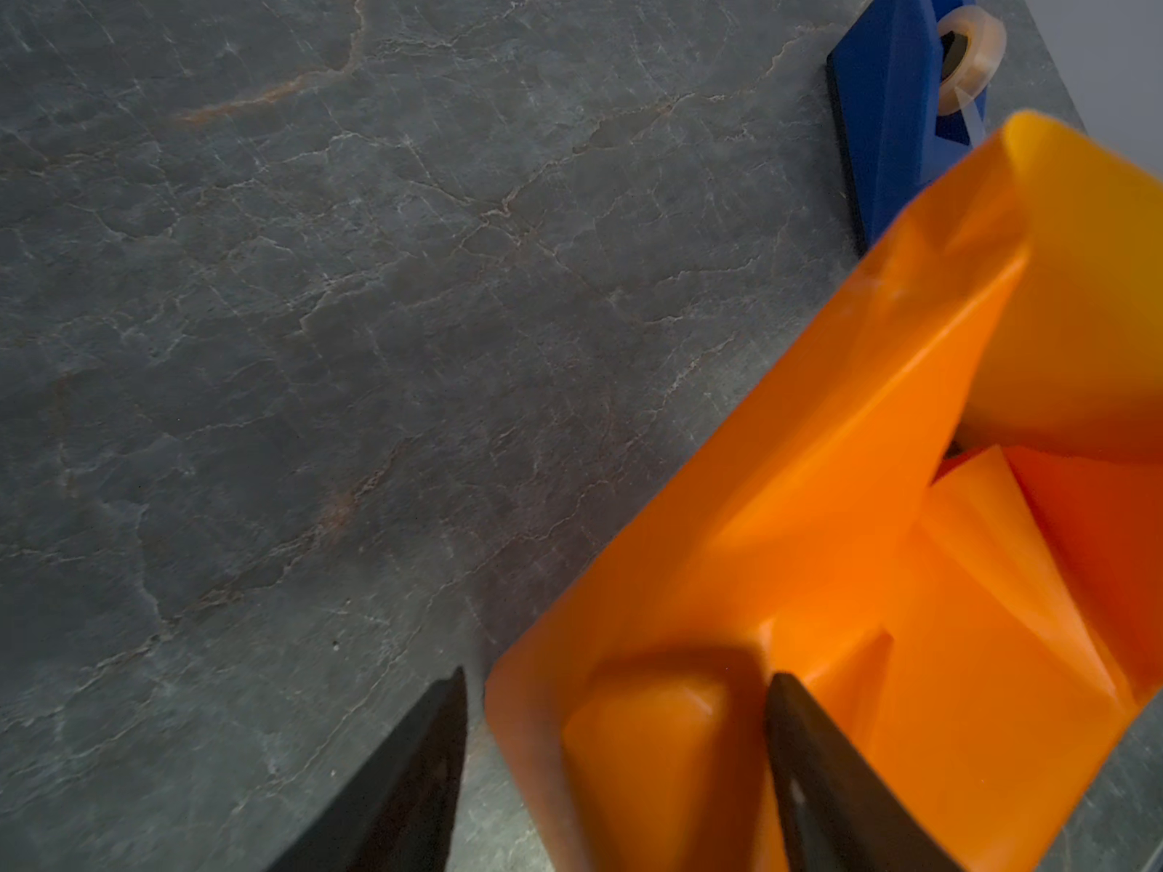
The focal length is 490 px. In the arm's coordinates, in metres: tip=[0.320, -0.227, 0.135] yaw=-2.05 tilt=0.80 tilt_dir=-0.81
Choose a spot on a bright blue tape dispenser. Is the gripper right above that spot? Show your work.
Bright blue tape dispenser: pixel (887, 112)
Going straight down, the gripper lands at: (505, 644)
Gap right in the picture ≈ 0.214 m
Gap up in the picture ≈ 0.282 m
Picture right, in the arm's axes = (cos(yaw), sin(yaw)) = (cos(-2.05), sin(-2.05)) = (-0.461, -0.887)
Picture up, in the arm's axes = (-sin(yaw), cos(yaw)) = (0.887, -0.461)
Move = gap right · picture right + gap up · picture up = 0.214 · (-0.461, -0.887) + 0.282 · (0.887, -0.461) = (0.151, -0.320) m
New position = tip + move = (0.320, -0.227) + (0.151, -0.320) = (0.471, -0.547) m
Length of the move = √(0.151² + (-0.320)²) = 0.354 m
Lined up (within 0.02 m)? 0.354 ≥ 0.02, so no
